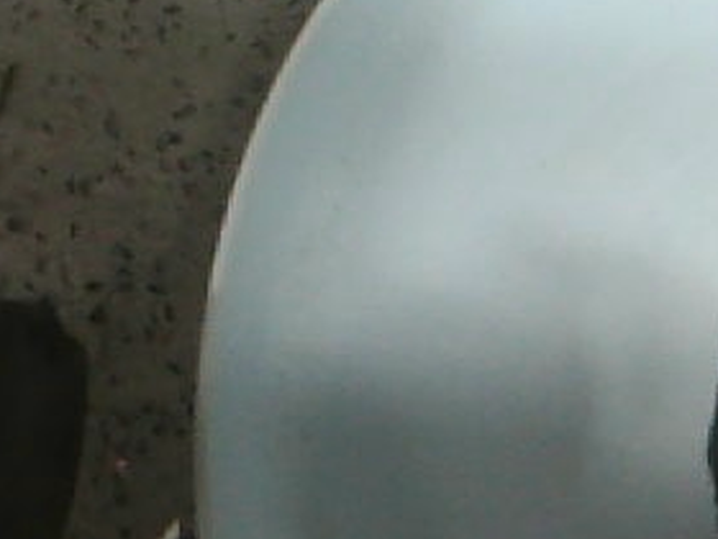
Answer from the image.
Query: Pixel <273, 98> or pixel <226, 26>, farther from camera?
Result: pixel <226, 26>
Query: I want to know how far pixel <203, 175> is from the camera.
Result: 0.166 m
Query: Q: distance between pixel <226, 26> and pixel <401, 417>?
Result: 0.057 m
